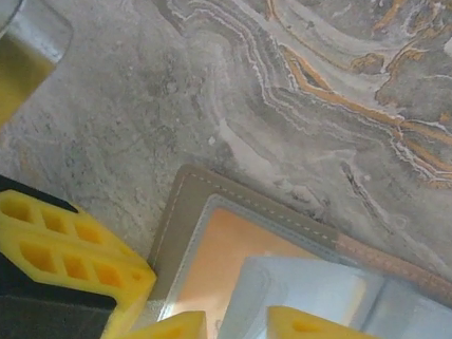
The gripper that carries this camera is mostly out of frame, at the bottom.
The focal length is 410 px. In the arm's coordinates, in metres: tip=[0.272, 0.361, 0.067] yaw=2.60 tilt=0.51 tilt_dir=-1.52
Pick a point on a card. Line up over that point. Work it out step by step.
Card: at (215, 262)
Spot straight below the gripper: (279, 273)
Gap right in the image ~ -0.023 m
Gap up in the image ~ 0.003 m
Image right, in the arm's axes = (cos(yaw), sin(yaw)) = (cos(2.60), sin(2.60)) = (-0.857, 0.516)
Image up, in the arm's axes = (-sin(yaw), cos(yaw)) = (-0.516, -0.857)
Move = gap right * image right + gap up * image up = -0.023 * (-0.857, 0.516) + 0.003 * (-0.516, -0.857) = (0.018, -0.014) m
Goal = tip + move = (0.272, 0.361) + (0.018, -0.014) = (0.290, 0.347) m
Distance to move = sqrt(0.018**2 + (-0.014)**2) = 0.023 m
Lined up before moving (within 0.02 m)? 0.023 >= 0.02, so no
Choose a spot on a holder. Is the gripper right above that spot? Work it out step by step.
Holder: at (170, 225)
Spot straight below the gripper: (279, 273)
Gap right in the image ~ -0.040 m
Gap up in the image ~ 0.014 m
Image right, in the arm's axes = (cos(yaw), sin(yaw)) = (cos(2.60), sin(2.60)) = (-0.857, 0.516)
Image up, in the arm's axes = (-sin(yaw), cos(yaw)) = (-0.516, -0.857)
Move = gap right * image right + gap up * image up = -0.040 * (-0.857, 0.516) + 0.014 * (-0.516, -0.857) = (0.027, -0.033) m
Goal = tip + move = (0.272, 0.361) + (0.027, -0.033) = (0.299, 0.328) m
Distance to move = sqrt(0.027**2 + (-0.033)**2) = 0.043 m
Lined up (within 0.02 m)? 0.043 >= 0.02, so no
